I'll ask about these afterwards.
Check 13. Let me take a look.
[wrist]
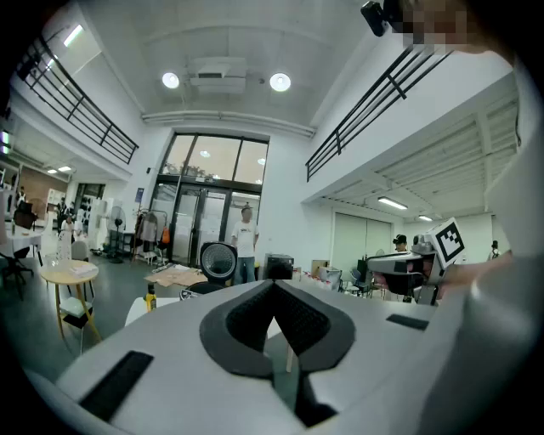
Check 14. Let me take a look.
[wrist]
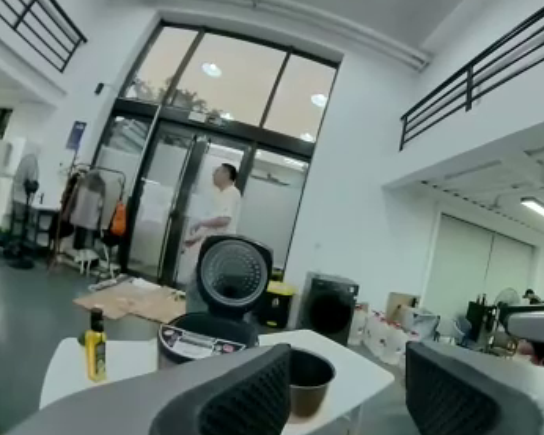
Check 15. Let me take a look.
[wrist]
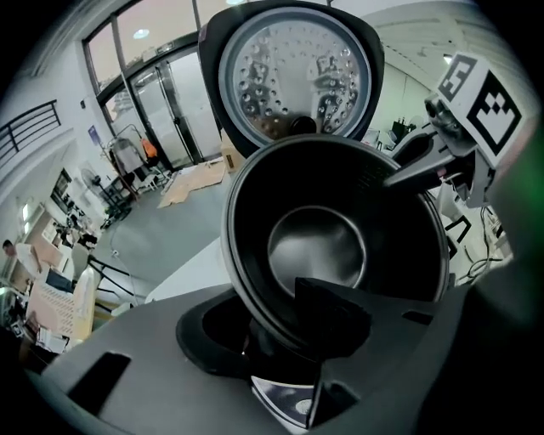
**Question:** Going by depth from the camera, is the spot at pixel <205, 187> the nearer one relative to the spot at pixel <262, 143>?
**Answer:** no

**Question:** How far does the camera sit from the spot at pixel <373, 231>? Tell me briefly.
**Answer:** Around 0.15 meters.

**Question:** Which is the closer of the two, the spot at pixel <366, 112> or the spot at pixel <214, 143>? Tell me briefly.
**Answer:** Should be the spot at pixel <366, 112>.

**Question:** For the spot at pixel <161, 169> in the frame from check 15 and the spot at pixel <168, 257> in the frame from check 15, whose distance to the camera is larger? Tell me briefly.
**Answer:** It's the spot at pixel <161, 169> in the frame from check 15.

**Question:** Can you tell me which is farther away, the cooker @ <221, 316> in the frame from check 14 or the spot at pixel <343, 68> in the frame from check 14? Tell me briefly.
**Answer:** The more distant is the spot at pixel <343, 68> in the frame from check 14.

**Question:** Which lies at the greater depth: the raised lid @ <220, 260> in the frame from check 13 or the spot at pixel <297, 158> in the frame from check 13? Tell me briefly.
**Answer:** The spot at pixel <297, 158> in the frame from check 13 is the more distant one.

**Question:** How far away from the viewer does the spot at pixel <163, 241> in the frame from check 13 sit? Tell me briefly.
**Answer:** Approximately 2.70 meters.

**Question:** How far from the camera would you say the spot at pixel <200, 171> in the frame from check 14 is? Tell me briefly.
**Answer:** Around 3.71 meters.

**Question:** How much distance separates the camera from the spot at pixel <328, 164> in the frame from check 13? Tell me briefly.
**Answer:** About 2.52 meters.

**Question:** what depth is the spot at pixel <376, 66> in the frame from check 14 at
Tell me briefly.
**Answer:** Roughly 3.52 meters.

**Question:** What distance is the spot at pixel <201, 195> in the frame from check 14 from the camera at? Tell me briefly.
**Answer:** Estimated at 3.69 meters.

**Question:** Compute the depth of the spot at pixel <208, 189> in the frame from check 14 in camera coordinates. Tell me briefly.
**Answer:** Maybe 3.70 meters.

